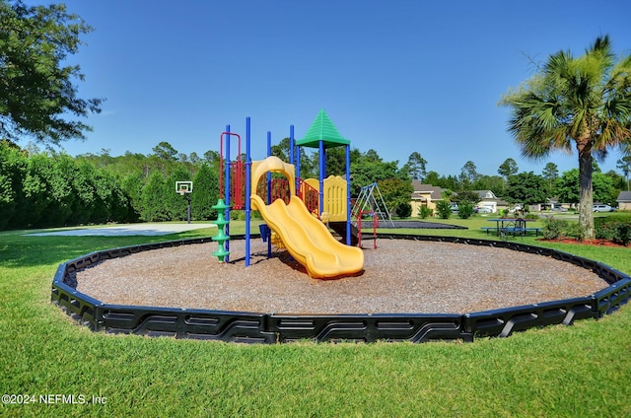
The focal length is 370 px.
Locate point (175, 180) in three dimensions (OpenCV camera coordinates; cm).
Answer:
(-1155, -231, 3039)

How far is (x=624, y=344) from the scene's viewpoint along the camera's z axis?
3607mm

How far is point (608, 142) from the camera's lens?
12.7 m

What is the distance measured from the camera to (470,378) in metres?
2.88

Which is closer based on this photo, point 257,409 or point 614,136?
point 257,409

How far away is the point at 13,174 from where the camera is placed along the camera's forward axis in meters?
20.4

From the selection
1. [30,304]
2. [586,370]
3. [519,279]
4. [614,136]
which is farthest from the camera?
[614,136]

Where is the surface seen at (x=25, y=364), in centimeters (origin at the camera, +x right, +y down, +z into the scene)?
(-243, 130, 309)

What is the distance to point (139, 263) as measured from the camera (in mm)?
8391

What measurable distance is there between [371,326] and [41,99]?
34.4 feet

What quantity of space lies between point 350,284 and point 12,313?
182 inches

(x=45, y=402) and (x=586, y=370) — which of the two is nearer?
(x=45, y=402)

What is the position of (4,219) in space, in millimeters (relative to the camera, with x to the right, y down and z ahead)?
(-17224, 573, 20469)

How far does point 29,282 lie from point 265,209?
14.3ft

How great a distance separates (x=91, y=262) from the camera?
8.40m

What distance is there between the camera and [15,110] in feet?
32.1

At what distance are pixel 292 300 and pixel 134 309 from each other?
2.10 metres

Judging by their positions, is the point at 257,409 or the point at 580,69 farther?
the point at 580,69

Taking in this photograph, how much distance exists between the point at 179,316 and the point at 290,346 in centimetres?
121

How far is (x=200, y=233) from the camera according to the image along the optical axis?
17.5 meters

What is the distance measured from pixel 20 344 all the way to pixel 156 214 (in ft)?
92.8

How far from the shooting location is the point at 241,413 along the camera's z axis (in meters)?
2.41

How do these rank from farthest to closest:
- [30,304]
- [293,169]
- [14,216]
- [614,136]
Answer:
[14,216]
[614,136]
[293,169]
[30,304]
